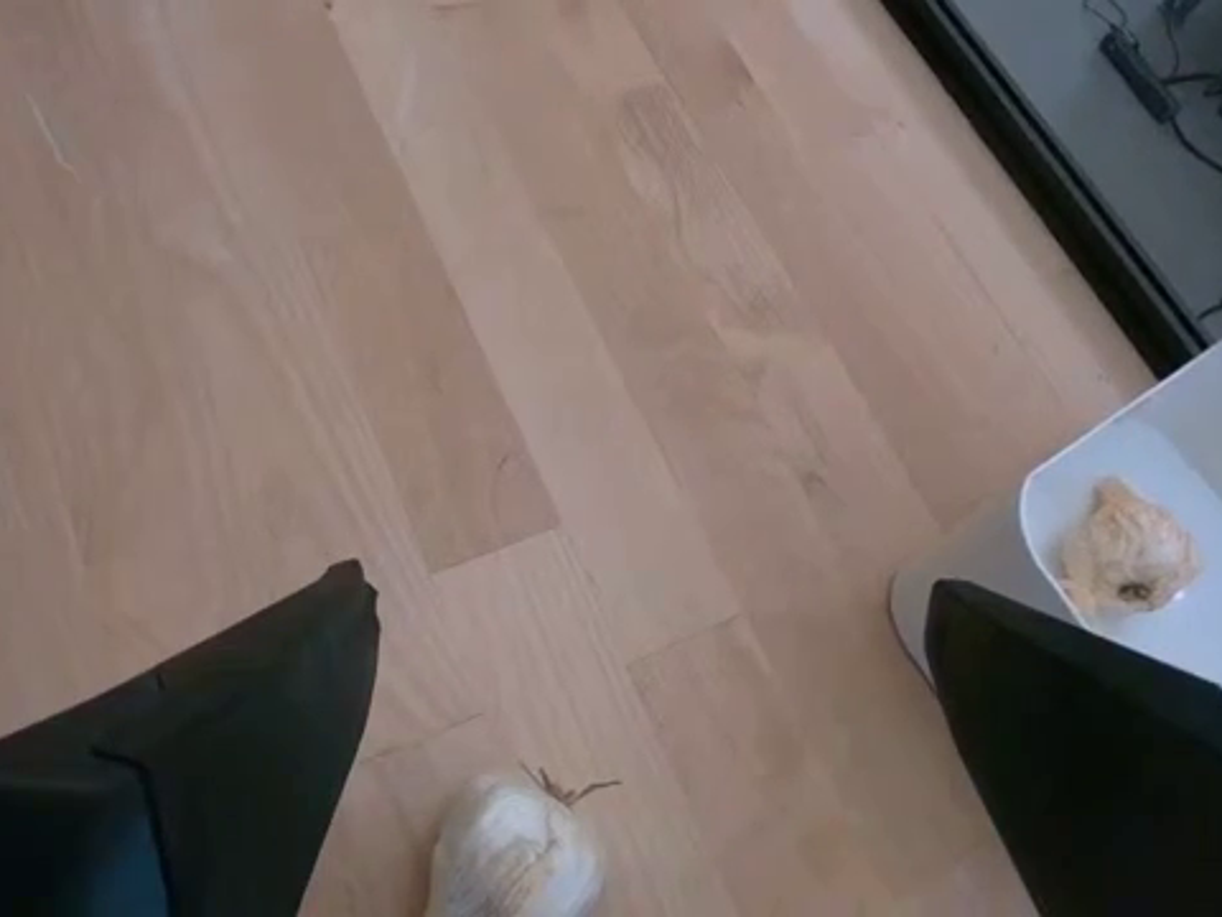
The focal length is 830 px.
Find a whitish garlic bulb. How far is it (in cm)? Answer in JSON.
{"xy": [1134, 561], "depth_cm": 29.1}
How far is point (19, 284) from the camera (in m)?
0.27
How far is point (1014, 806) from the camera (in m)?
0.09
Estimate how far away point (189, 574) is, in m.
0.25
